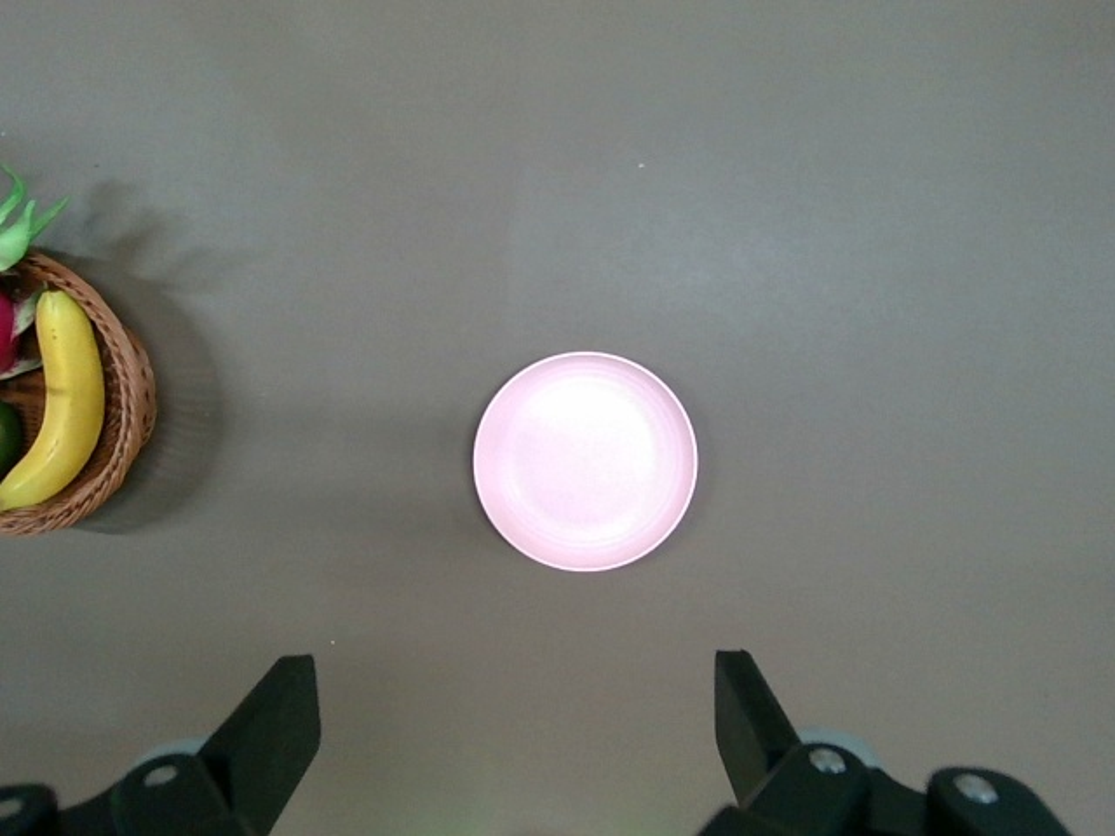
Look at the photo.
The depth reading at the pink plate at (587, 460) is 61.1 cm.
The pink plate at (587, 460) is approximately 19.8 cm in width.
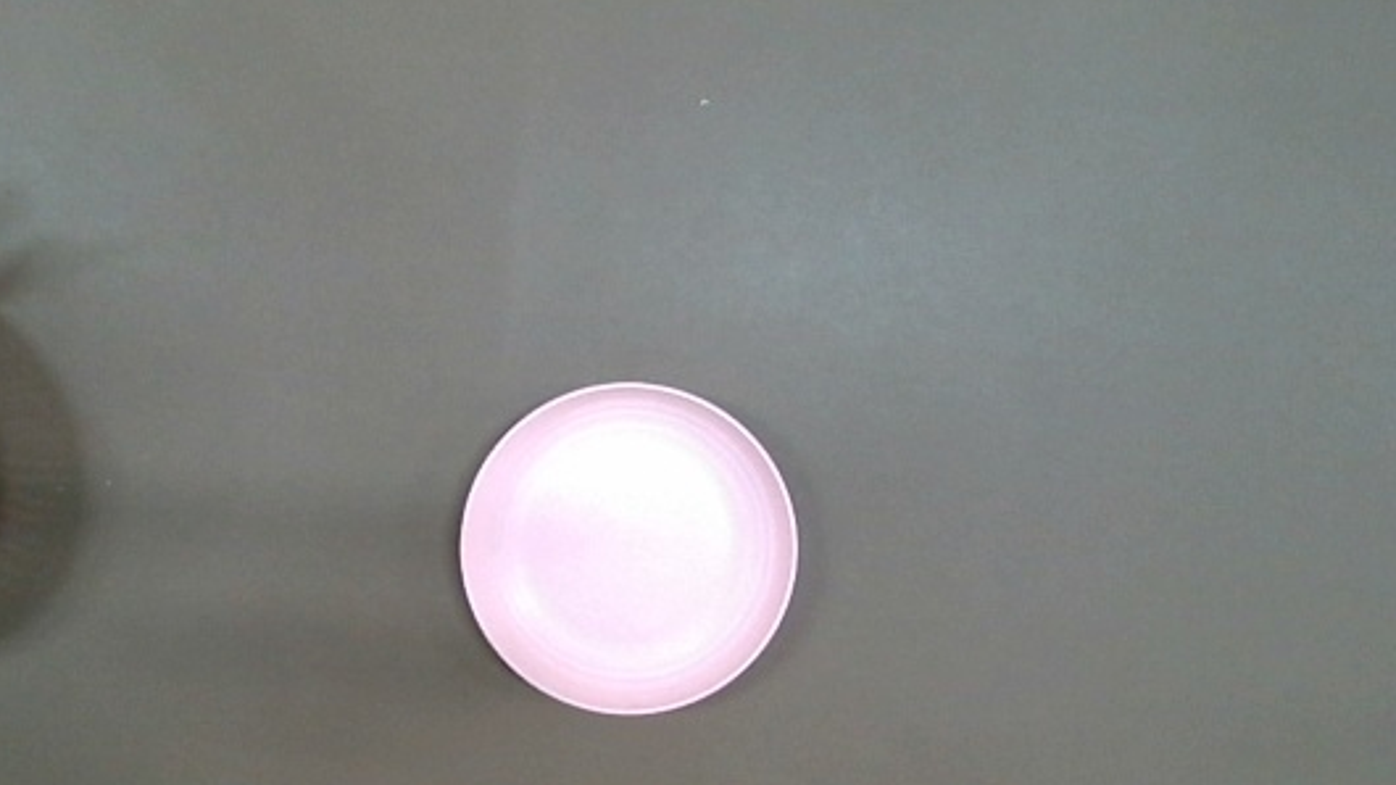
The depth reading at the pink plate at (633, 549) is 61.2 cm.
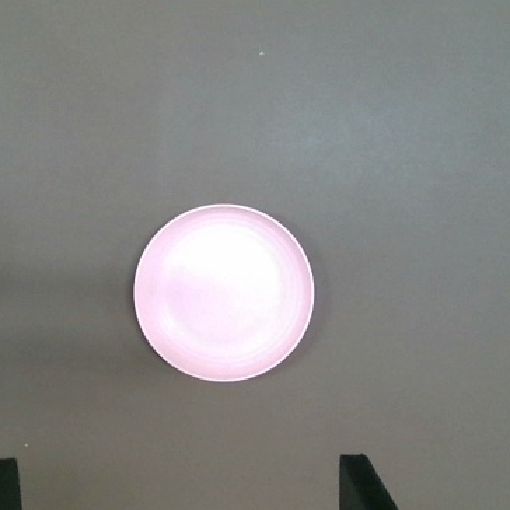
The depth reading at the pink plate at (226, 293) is 60.8 cm.
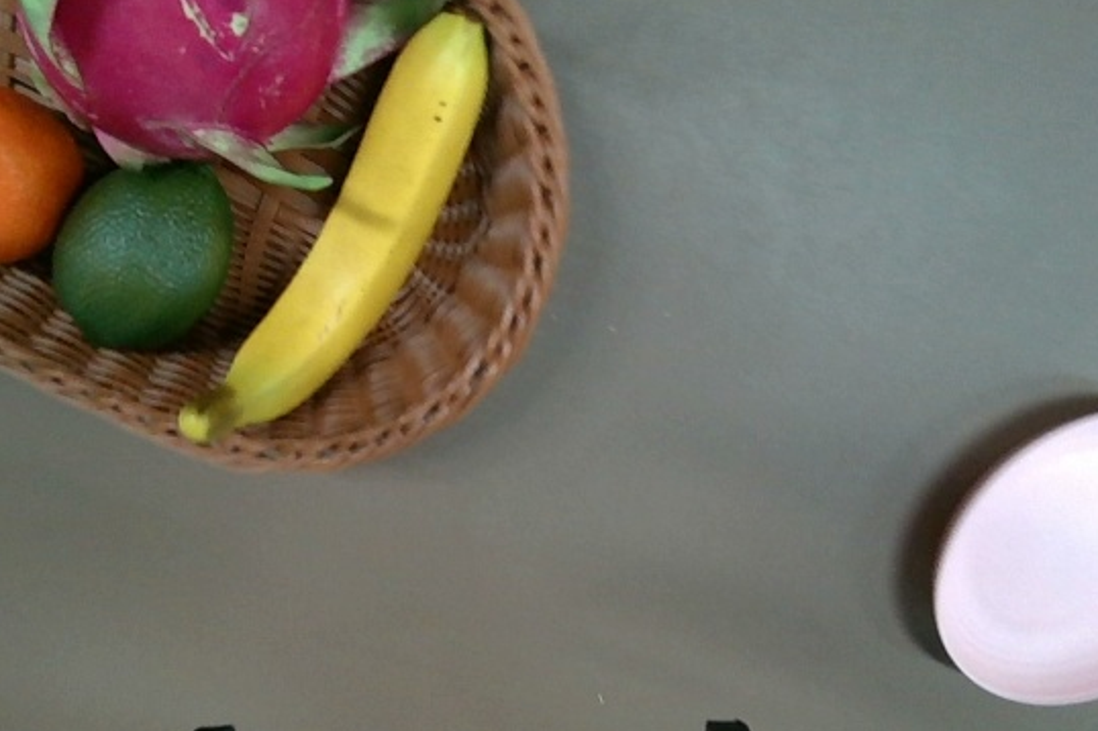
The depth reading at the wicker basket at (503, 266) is 34.3 cm.
